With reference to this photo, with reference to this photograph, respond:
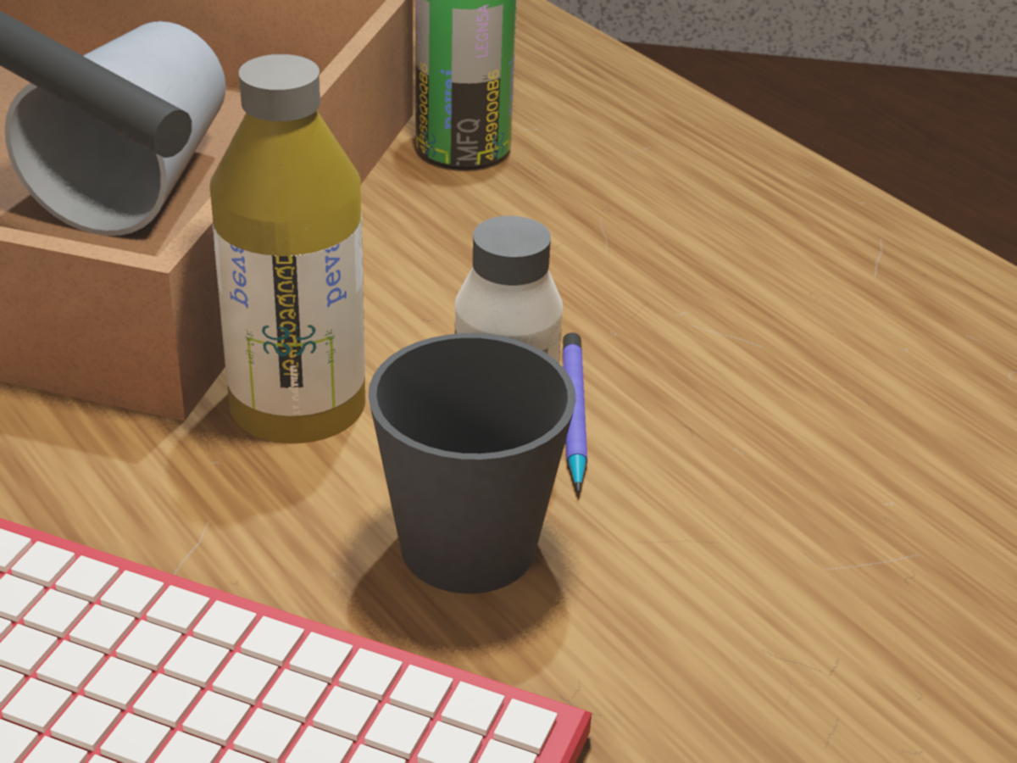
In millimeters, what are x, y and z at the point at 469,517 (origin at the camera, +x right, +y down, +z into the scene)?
(-14, 49, 559)

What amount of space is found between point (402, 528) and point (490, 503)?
0.045 meters

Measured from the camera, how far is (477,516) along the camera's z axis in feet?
1.833

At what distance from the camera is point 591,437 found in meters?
0.669

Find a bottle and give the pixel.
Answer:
(289, 261)

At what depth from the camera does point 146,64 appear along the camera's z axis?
762 mm

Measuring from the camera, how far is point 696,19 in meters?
3.138

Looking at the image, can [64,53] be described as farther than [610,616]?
Yes

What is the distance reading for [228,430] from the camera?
0.664 metres

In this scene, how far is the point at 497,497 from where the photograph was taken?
0.553 m

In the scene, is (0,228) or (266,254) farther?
(0,228)

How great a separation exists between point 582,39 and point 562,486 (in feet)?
1.427

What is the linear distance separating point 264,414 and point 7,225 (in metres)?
0.220

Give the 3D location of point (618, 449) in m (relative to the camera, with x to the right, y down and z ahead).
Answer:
(0.047, 0.029, 0.663)

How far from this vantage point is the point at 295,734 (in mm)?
514

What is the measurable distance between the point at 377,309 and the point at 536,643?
0.225 m

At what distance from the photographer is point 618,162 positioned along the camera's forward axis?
34.02 inches
